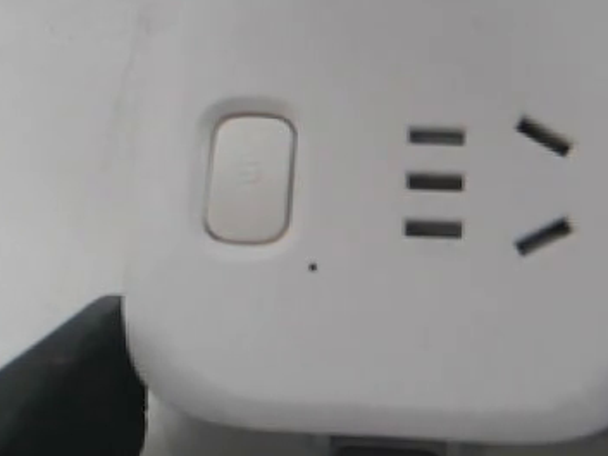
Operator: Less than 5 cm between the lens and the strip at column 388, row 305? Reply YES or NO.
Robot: NO
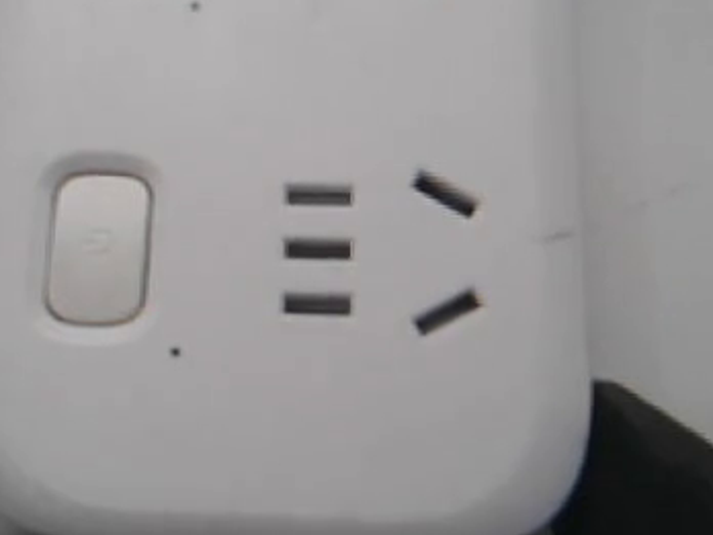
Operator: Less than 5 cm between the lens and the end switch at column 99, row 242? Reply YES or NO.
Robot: NO
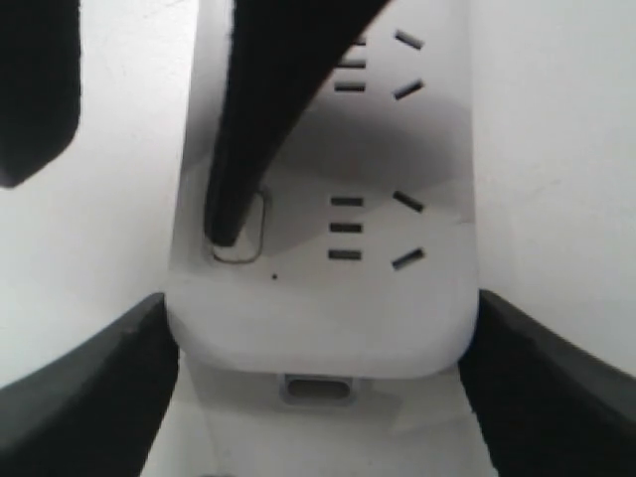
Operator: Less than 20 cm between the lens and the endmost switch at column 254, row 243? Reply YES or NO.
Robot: YES
